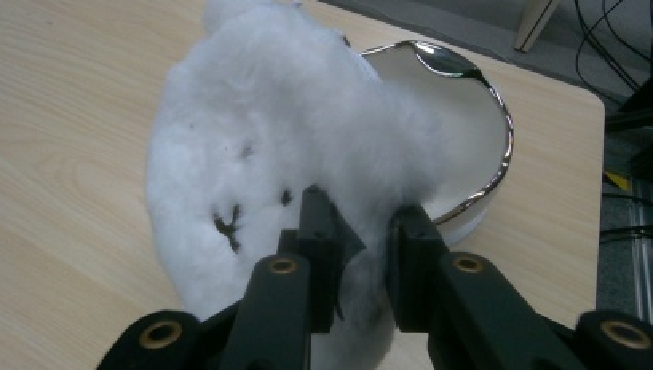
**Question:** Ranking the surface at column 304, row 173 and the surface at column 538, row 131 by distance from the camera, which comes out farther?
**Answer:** The more distant is the surface at column 538, row 131.

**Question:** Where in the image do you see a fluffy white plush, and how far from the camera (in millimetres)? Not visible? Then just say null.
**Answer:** column 288, row 145, 112 mm

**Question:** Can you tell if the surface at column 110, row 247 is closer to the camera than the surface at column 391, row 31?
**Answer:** Yep.

